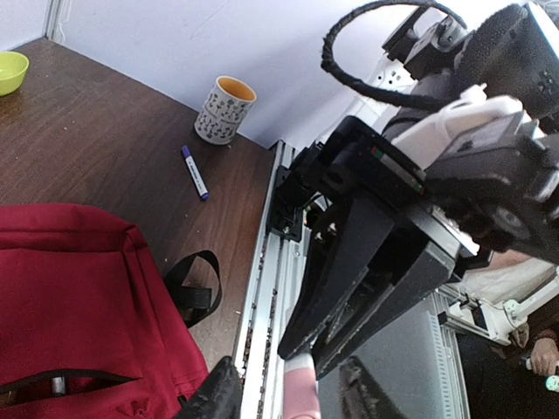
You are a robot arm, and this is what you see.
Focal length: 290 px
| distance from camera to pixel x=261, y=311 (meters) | 0.403 |
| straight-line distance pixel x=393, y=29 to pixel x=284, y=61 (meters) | 0.257 |
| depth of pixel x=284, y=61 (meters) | 0.601 |
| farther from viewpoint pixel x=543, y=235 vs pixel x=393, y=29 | pixel x=393, y=29 |
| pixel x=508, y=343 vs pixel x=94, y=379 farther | pixel x=508, y=343 |
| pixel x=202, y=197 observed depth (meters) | 0.472 |
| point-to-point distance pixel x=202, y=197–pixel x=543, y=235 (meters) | 0.467 |
